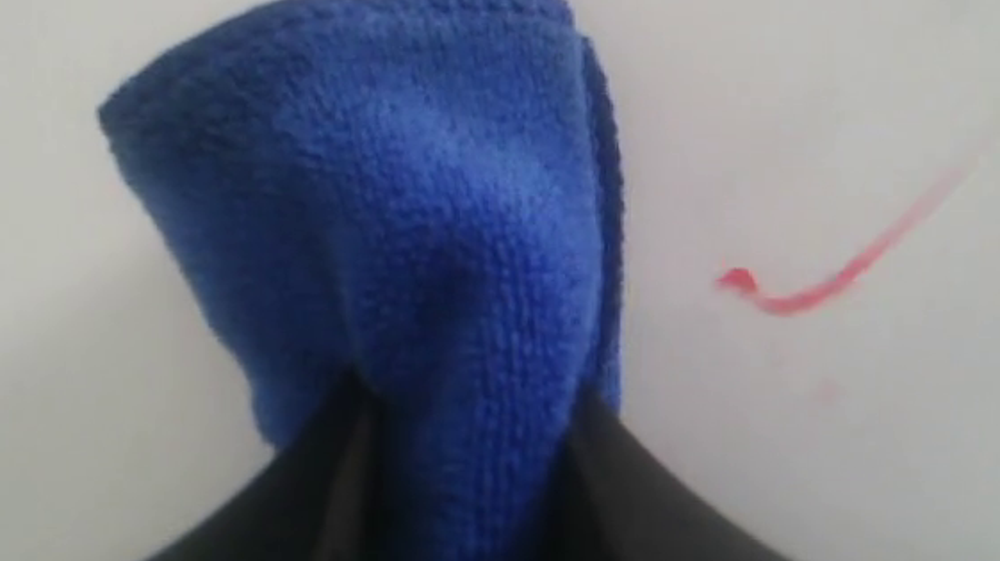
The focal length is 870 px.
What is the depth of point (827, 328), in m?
0.14
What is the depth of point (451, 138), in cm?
10.2
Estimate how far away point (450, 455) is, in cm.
9.9
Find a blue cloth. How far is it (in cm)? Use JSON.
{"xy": [377, 178], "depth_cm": 9.9}
